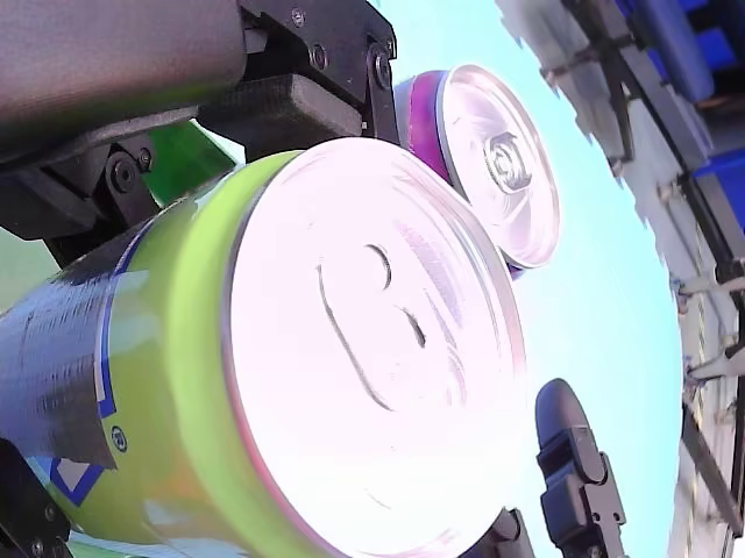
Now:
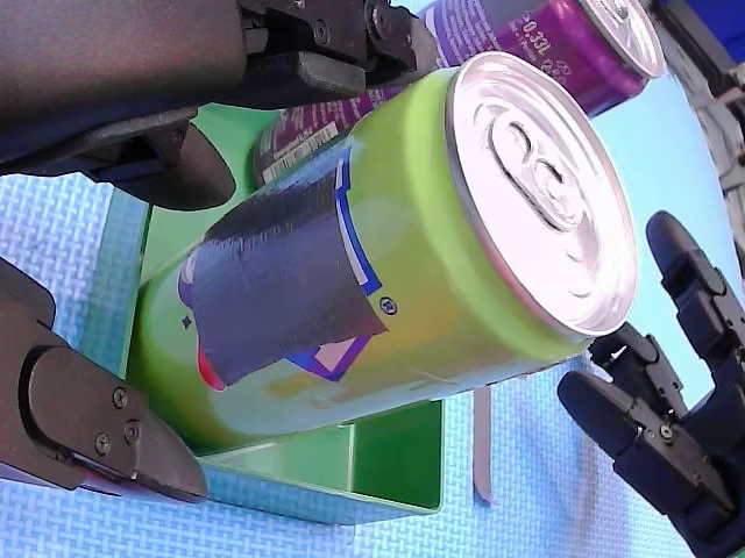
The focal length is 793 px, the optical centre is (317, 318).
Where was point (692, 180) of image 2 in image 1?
[642, 364]
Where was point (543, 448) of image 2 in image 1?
out of view
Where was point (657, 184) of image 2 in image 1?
[597, 361]
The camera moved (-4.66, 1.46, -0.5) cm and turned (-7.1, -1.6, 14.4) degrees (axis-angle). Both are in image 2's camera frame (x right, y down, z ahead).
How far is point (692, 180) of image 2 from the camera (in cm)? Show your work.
Same point in image 1: (642, 364)
Lens distortion: too large to triangulate
Depth by eye ≈ 60.2 cm
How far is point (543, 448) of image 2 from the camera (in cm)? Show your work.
Same point in image 1: out of view, so can't triangulate
Depth by eye ≈ 33.8 cm
